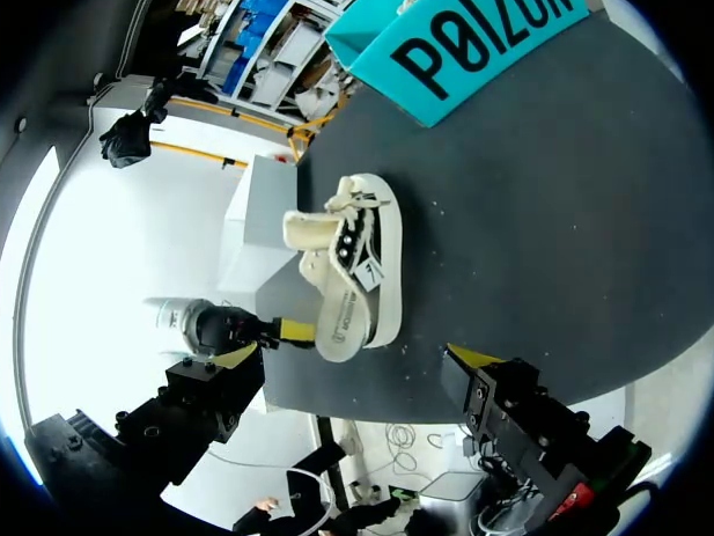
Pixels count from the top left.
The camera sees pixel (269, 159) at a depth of 623mm.
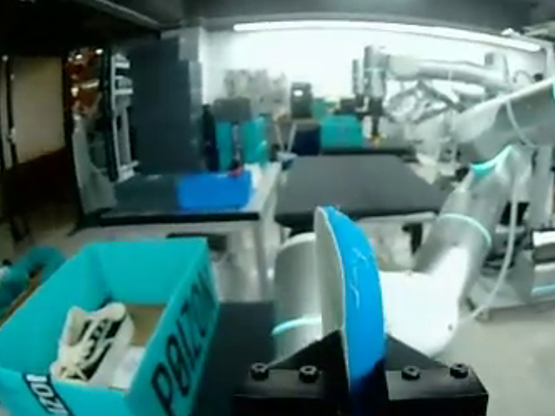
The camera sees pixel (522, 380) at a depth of 1164mm.
